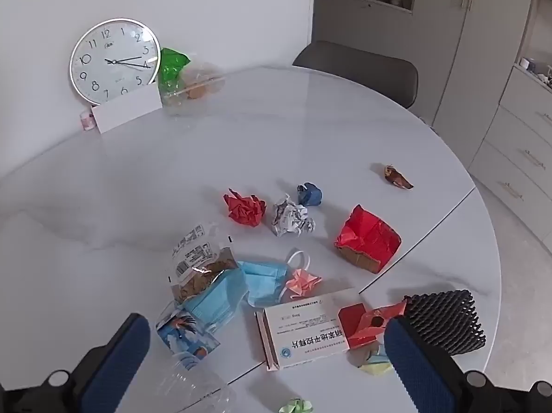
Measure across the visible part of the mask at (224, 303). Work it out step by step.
Actual size ≈ 5.0 cm
Opposite edges: (210, 285), (233, 315)
Apparent size = √((233 − 210)² + (315 − 285)²) = 38 px
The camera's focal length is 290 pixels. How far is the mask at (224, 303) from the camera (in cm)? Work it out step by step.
Depth = focal length × actual size ÷ apparent size = 290 × 5.0 ÷ 38 = 38.2 cm
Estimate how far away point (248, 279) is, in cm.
37.6
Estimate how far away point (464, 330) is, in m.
0.320
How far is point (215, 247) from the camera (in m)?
0.367
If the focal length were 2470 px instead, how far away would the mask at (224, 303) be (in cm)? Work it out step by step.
Depth = focal length × actual size ÷ apparent size = 2470 × 5.0 ÷ 38 = 325.0 cm
